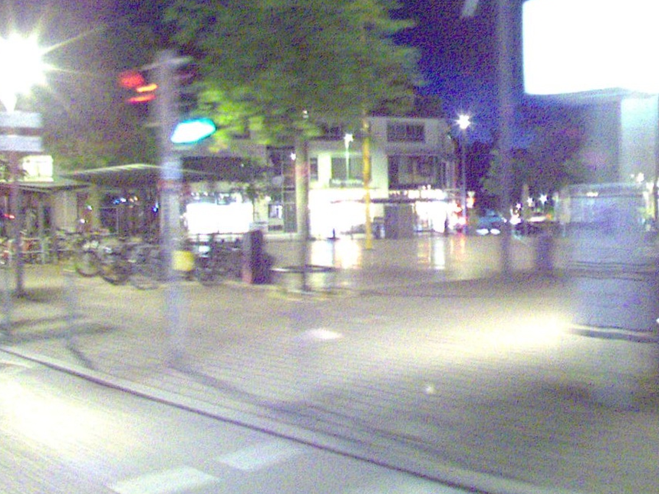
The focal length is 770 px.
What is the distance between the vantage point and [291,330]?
10387 mm

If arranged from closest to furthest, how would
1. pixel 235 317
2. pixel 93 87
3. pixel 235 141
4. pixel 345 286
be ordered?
pixel 235 317
pixel 345 286
pixel 93 87
pixel 235 141

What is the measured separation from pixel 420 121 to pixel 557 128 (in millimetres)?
18620

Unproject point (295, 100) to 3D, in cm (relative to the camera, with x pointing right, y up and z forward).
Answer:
(-54, 245, 1320)

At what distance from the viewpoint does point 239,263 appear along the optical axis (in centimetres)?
1767

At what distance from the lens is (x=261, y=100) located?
1368 centimetres

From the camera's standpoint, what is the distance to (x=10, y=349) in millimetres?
9885

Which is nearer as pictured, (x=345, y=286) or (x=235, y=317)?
(x=235, y=317)

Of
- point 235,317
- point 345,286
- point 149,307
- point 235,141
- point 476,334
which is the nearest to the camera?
point 476,334

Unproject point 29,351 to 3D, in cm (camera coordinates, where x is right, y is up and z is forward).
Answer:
(-351, -119, 963)

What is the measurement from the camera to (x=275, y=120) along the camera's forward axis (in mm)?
13419

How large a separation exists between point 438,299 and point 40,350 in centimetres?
663

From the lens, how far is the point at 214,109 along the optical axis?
65.3 meters

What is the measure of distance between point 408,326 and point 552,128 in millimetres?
48591

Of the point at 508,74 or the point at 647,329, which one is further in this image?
the point at 508,74

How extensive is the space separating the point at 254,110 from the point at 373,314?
3.92 meters

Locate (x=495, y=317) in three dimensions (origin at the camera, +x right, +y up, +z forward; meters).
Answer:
(2.41, -0.99, 10.92)

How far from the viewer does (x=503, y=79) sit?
55.6ft

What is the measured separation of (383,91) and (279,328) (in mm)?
5773

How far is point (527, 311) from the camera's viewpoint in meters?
11.3

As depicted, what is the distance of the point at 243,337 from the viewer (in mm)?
9921

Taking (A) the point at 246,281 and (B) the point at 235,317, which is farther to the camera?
(A) the point at 246,281

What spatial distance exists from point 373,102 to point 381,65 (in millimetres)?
2382
